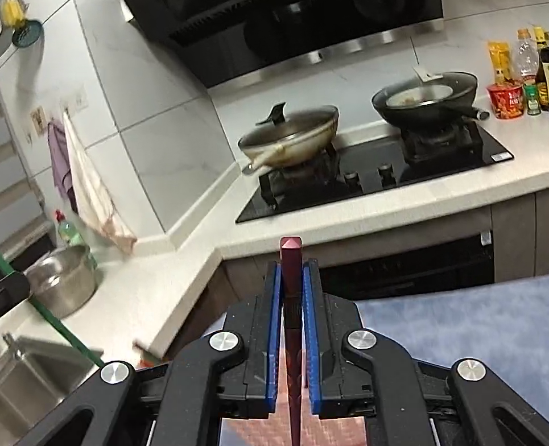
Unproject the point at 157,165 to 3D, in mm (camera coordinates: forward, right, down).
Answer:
(968, -337, -158)

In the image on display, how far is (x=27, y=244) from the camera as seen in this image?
3.158 ft

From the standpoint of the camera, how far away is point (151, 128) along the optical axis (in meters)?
0.959

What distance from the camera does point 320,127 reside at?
0.953 metres

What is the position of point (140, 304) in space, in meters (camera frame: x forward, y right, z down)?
(0.765, -0.309, 0.193)

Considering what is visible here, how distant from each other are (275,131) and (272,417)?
0.813 metres

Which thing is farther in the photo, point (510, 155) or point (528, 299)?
point (510, 155)

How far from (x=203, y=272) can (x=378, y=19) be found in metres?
0.923

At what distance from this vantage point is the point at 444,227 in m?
0.746

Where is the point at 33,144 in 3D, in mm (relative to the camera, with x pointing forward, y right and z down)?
(935, -792, -229)

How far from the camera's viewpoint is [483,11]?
3.008 feet

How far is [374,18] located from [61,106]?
0.998 meters

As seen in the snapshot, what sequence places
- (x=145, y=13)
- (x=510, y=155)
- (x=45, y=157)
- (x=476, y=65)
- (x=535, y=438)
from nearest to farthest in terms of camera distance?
(x=535, y=438)
(x=510, y=155)
(x=145, y=13)
(x=45, y=157)
(x=476, y=65)

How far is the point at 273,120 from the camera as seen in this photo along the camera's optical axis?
100.3cm

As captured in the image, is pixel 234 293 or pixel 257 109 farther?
pixel 257 109

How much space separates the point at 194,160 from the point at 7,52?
770 millimetres

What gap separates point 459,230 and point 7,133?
1.392 metres

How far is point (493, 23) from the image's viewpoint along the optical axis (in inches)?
36.50

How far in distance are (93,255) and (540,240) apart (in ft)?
4.328

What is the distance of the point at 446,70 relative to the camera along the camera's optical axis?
3.493ft

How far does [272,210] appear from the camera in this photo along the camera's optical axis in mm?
979

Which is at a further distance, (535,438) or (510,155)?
(510,155)

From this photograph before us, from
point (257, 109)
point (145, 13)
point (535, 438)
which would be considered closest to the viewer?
point (535, 438)
